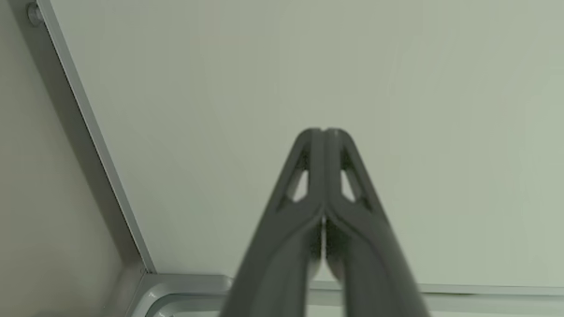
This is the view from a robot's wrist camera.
Q: How far is the point at (220, 104) from where the picture was taken?
A: 0.708 meters
Q: Need depth of the point at (49, 184) from the camera.
A: 0.780 meters
Q: Between the point at (122, 191) and the point at (161, 48), what's closest to the camera?
A: the point at (161, 48)
Q: Which one's further back, the point at (504, 253) or the point at (192, 42)?
A: the point at (504, 253)
Q: the depth at the point at (149, 100)?
A: 0.723 meters
Q: What is the direct line distance between the point at (504, 253) and the point at (192, 42)?
A: 0.648 meters
